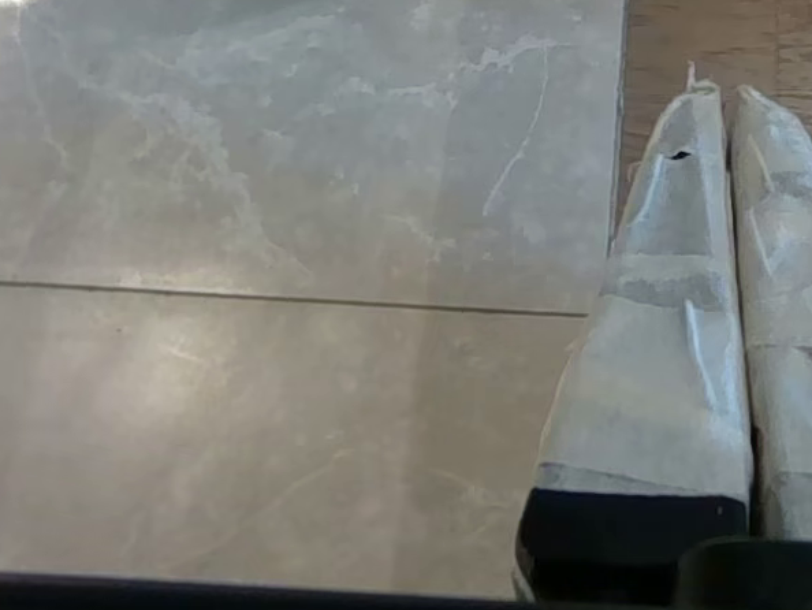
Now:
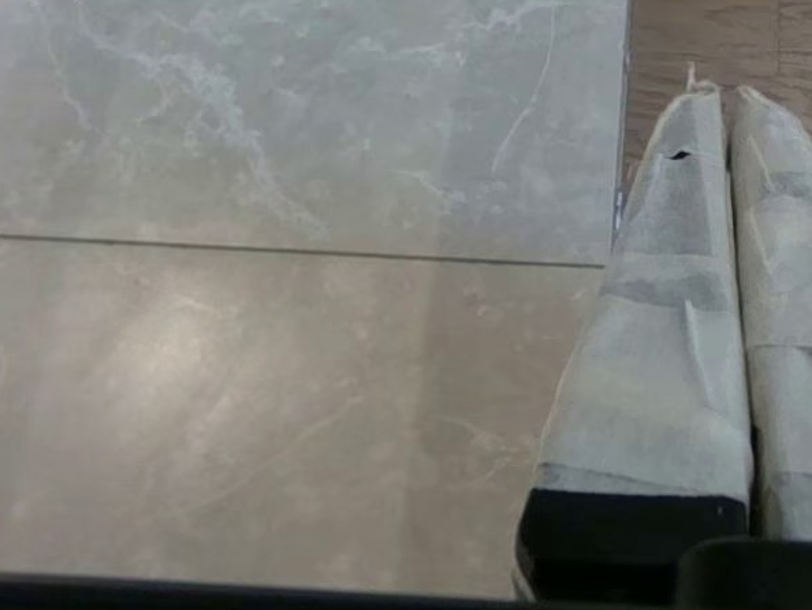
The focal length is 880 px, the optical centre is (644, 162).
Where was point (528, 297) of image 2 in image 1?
[519, 347]
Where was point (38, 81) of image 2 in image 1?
[21, 121]
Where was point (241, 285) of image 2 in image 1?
[226, 333]
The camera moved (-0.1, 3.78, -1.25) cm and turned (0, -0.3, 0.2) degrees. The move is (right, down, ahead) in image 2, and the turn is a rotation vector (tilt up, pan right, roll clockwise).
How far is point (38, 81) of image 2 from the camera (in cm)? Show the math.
Match in image 1: (21, 121)
Lens distortion: too large to triangulate
Depth by eye ~ 75.4 cm
